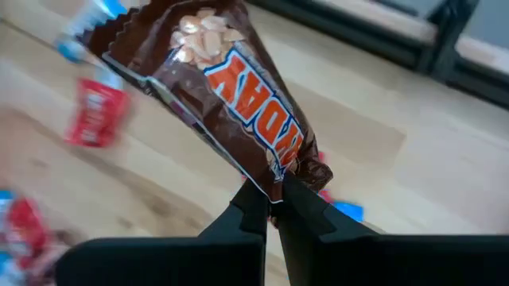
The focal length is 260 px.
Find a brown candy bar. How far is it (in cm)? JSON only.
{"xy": [188, 52], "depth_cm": 6.7}
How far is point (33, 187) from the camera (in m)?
0.33
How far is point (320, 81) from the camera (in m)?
0.25
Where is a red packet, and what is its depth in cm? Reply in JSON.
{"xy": [103, 100], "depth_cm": 28.4}
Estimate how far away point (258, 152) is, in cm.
8.3
